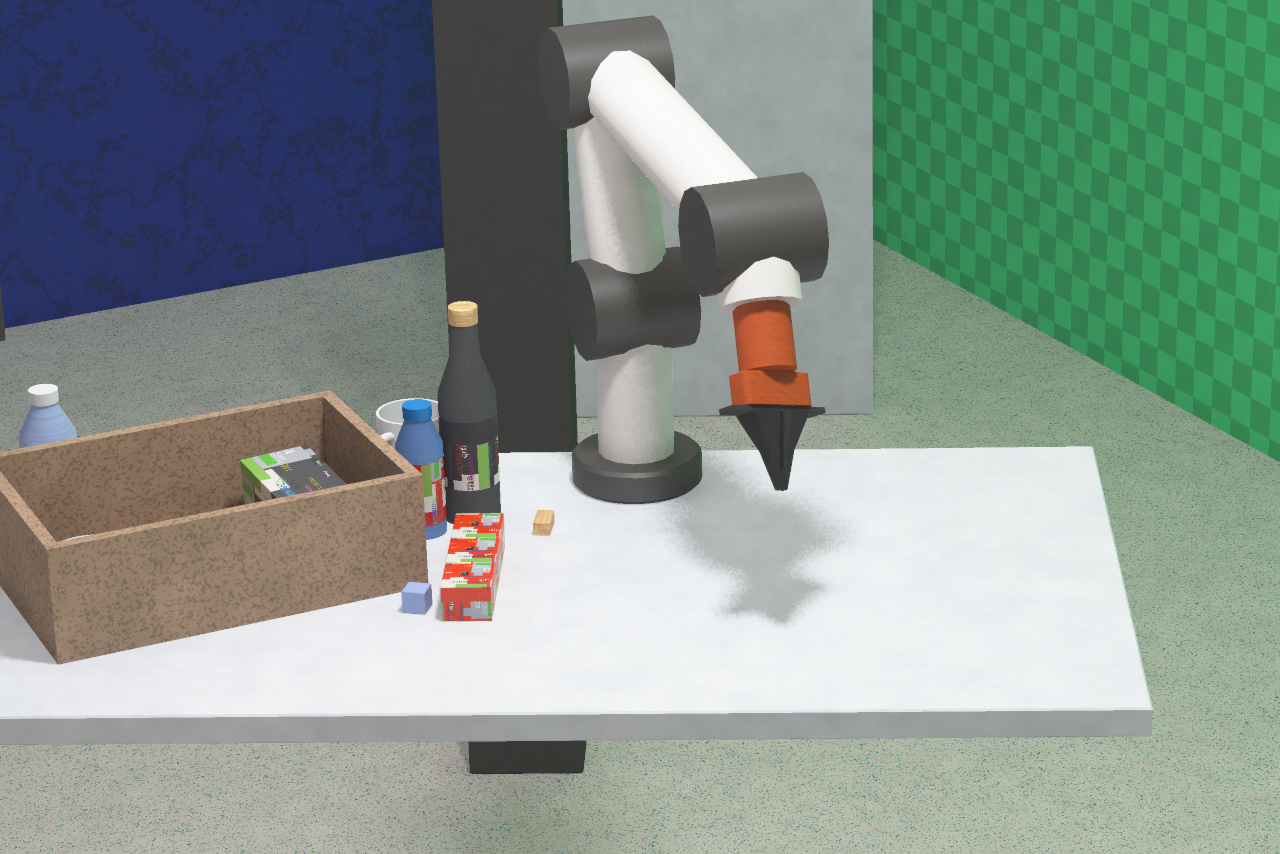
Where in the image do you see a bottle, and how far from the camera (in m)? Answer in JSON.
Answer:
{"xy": [426, 460], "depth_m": 3.567}

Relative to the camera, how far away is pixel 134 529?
10.960ft

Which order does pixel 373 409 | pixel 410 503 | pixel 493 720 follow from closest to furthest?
pixel 493 720
pixel 410 503
pixel 373 409

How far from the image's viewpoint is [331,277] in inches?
284.35

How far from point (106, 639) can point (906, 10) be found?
3978 millimetres

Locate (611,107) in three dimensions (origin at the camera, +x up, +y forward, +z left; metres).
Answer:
(0.321, 3.528, 0.029)

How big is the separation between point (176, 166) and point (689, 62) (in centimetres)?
132.5

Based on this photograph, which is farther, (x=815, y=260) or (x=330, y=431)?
(x=330, y=431)

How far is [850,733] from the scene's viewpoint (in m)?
3.223

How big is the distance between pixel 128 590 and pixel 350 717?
0.901 ft

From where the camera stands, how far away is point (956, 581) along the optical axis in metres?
3.471

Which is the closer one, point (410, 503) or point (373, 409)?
point (410, 503)

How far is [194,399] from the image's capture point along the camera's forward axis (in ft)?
21.658

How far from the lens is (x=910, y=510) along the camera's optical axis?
11.935ft

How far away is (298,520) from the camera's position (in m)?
3.405

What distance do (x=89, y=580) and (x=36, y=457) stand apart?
250mm

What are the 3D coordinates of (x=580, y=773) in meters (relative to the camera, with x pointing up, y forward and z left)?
(-0.509, 5.158, 0.087)

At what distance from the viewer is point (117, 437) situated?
3567 mm
